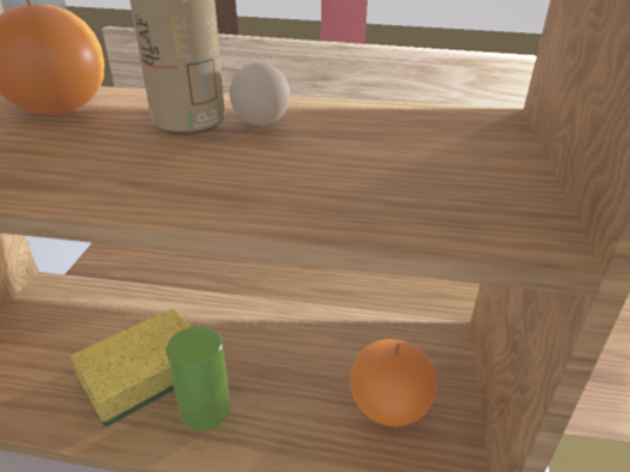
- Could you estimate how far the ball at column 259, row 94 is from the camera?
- about 13.5 inches
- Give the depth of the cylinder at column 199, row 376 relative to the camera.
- about 14.9 inches
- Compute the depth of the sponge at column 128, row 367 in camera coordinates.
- about 16.8 inches
